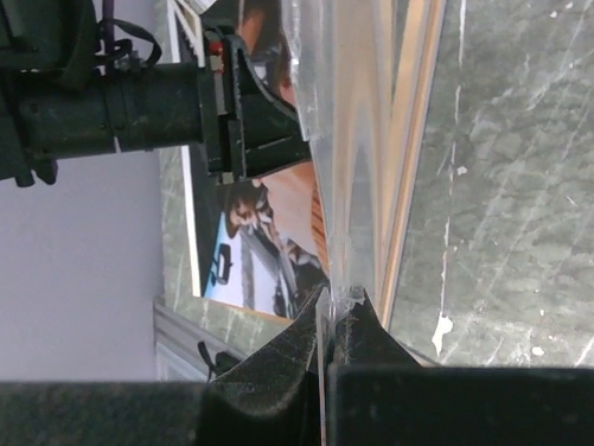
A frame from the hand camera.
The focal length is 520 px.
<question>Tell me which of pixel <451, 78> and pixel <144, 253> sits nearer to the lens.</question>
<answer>That's pixel <451, 78>.</answer>
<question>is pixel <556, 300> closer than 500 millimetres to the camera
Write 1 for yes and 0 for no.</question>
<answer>1</answer>
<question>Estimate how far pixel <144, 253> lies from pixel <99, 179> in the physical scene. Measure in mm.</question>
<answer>About 130 millimetres.</answer>
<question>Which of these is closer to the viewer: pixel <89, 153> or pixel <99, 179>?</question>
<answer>That would be pixel <89, 153>.</answer>
